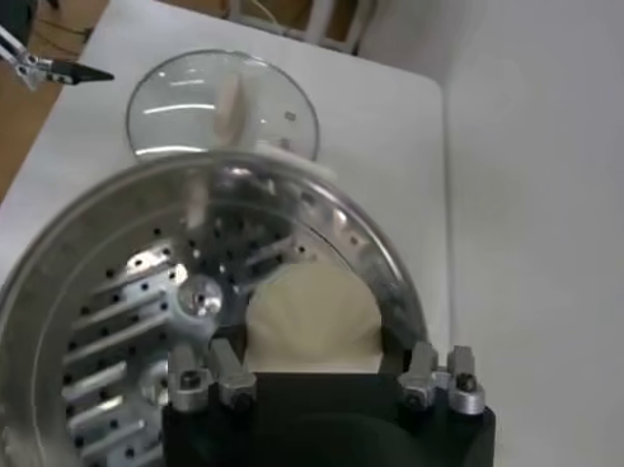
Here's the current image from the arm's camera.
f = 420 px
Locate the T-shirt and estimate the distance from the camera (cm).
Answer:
I can't spot any T-shirt.
What's the range from the camera to the spot at (507, 56) in cm?
Answer:
about 58.9cm
Find a steel basket and give the pixel.
Answer:
(112, 317)
The spot at (42, 358) or the spot at (559, 83), which one's closer?
Answer:
the spot at (42, 358)
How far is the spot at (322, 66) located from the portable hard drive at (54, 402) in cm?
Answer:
I don't see any portable hard drive in this image.
Point to the held bun.
Answer:
(310, 317)
